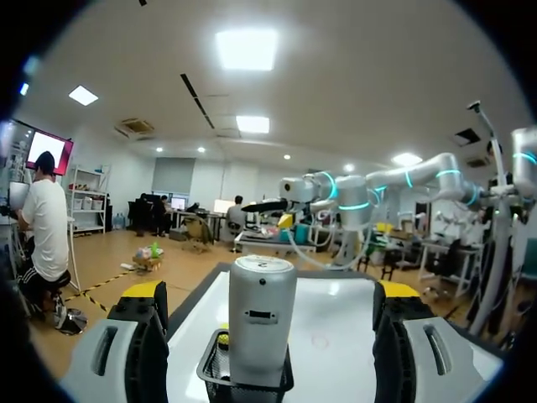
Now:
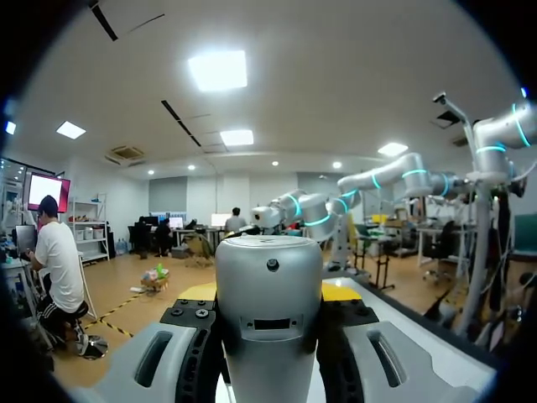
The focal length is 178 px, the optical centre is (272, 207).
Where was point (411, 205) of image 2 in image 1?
[417, 219]
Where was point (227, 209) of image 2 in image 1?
[231, 197]
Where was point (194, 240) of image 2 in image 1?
[194, 223]
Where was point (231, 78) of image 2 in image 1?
[257, 59]
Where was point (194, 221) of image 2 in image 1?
[196, 204]
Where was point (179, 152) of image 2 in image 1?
[190, 132]
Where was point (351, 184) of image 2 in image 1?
[383, 179]
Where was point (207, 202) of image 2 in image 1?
[212, 188]
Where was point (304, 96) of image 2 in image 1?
[329, 89]
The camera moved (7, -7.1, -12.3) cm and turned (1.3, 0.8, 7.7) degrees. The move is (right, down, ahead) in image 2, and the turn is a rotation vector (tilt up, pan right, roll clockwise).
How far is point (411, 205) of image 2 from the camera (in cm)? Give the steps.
Match in image 1: (417, 219)
Lens distortion: too large to triangulate
Estimated depth ≈ 427.9 cm
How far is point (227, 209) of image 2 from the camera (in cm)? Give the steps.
Match in image 1: (231, 197)
Lens distortion: small
Corrected for the turn = (231, 197) rotated by (-1.3, -0.8, -7.7) degrees = (228, 207)
Parallax in y = 207 − 209 = -2 px, too small to triangulate
Estimated depth ≈ 499.6 cm
